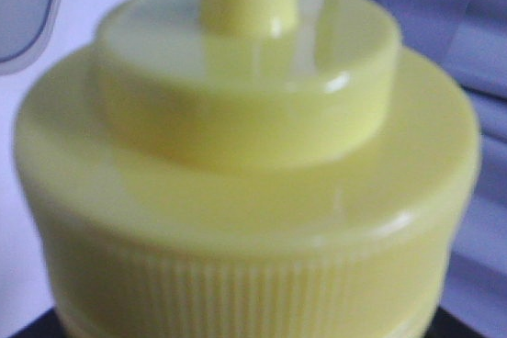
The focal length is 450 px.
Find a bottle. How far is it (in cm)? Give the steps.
Pixel: (248, 170)
Endpoints: (21, 179), (474, 179)
Size in pixels = 474 - 21 = 453 px
Real size ≈ 6.6 cm
Depth = focal length * real size / size in pixels = 450 * 6.6 / 453 = 6.6 cm
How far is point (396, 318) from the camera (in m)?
0.068
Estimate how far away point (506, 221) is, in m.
0.834
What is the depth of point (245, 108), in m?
0.058
